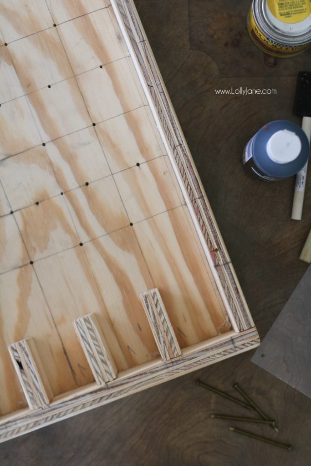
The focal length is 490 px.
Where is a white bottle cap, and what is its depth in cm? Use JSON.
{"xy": [283, 147], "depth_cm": 45.8}
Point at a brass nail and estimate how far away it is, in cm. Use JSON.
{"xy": [261, 438], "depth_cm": 53.7}
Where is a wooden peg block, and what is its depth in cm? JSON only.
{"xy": [160, 324], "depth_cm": 45.1}
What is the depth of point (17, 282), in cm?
47.9
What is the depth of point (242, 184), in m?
0.544
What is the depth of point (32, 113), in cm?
48.7
